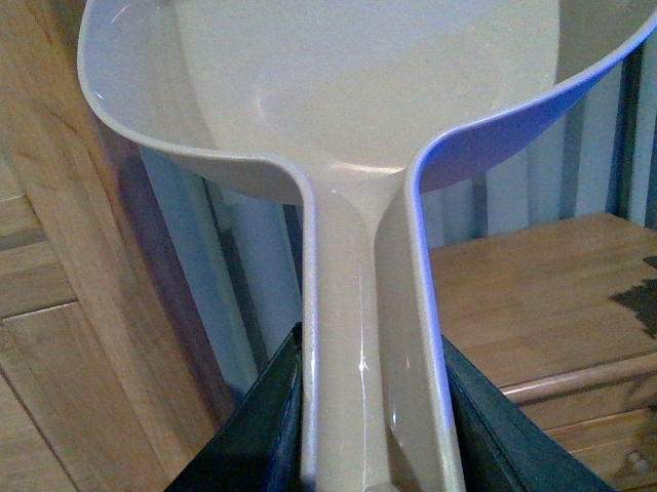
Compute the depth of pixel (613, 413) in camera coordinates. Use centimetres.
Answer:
~50.7 centimetres
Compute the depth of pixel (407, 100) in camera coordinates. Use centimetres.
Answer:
~18.2 centimetres
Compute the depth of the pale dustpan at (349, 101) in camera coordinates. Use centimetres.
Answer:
~18.7 centimetres
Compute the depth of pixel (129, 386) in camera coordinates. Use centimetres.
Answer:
~33.4 centimetres
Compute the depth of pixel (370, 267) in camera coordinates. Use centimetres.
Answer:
~10.5 centimetres
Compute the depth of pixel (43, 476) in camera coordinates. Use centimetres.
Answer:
~36.5 centimetres
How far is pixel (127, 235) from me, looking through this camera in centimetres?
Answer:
~28.8 centimetres
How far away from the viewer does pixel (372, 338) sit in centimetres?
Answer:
~9.6 centimetres
